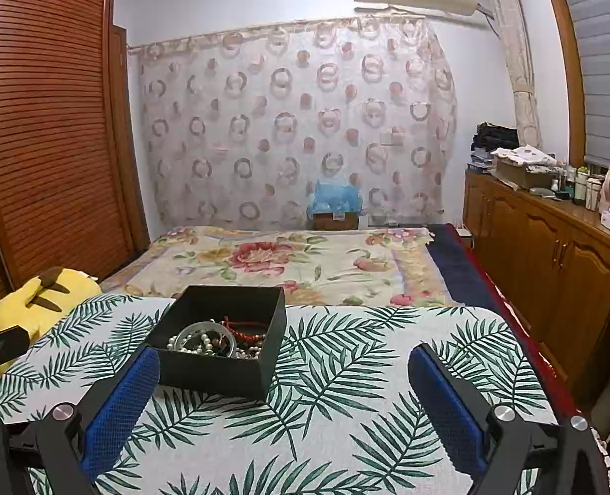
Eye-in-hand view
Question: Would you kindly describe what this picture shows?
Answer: The picture shows a bedroom where two gripper fingers face an open black box of beads and bracelets on a leaf-print cloth, with a floral-covered bed, wooden cabinets and a patterned curtain beyond.

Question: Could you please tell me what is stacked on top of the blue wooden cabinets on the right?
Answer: The cabinets on the right are actually brown, and they have bottles, papers and a pile of dark items on top.

Question: Given the leaf-print tablecloth near (335,450) and the black open box near (211,375), return the one farther from the camera. Return JSON.
Answer: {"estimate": "black open box"}

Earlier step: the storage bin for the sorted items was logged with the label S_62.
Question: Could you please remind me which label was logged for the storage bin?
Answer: The label was S_62.

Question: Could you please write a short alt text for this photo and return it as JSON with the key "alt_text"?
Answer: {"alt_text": "A gripper's view of an open dark box of jewelry on a leaf-print cloth, with a floral bedspread and a patterned curtain behind it."}

Question: Taking pixel (527,189) as the reference, how far behind it is pixel (457,72) in depth, in cm? Round it. Return JSON.
Answer: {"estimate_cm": 43}

Question: distance from camera to the yellow plush toy near (36,298), in cm? Round it. Return JSON.
Answer: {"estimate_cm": 55}

